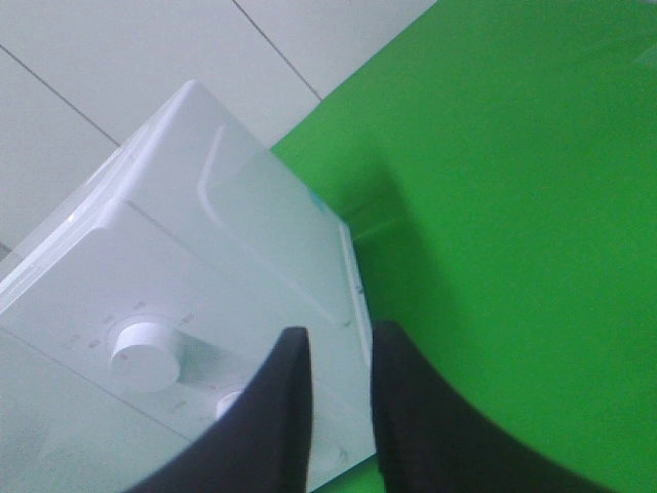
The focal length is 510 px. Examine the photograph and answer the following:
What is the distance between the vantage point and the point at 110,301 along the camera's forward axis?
27.8 centimetres

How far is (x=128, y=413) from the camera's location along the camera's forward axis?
318 mm

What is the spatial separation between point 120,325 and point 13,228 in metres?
0.79

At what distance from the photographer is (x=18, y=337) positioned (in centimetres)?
28.5

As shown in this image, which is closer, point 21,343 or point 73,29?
point 21,343

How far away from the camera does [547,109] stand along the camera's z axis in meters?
0.47

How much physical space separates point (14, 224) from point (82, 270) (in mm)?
787

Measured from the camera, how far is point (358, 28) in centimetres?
85.6

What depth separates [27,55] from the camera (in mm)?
779

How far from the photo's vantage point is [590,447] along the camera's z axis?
10.00 inches

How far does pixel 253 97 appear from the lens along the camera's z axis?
874 mm

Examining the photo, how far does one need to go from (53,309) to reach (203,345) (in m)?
0.08

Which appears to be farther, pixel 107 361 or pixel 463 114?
pixel 463 114

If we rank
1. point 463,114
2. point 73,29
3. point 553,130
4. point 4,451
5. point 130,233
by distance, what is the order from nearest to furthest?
point 130,233
point 4,451
point 553,130
point 463,114
point 73,29

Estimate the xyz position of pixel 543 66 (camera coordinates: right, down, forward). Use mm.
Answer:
(215, -162, 521)

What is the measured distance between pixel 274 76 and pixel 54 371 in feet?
2.17

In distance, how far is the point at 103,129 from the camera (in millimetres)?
866

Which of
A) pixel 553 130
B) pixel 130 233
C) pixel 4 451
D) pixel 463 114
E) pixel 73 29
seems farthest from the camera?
pixel 73 29

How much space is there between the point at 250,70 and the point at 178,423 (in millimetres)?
652

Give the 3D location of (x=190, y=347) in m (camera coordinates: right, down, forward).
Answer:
(-0.080, 0.069, 0.296)

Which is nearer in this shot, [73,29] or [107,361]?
[107,361]

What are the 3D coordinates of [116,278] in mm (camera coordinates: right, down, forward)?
(-112, 27, 271)

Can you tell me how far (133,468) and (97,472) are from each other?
0.96 inches
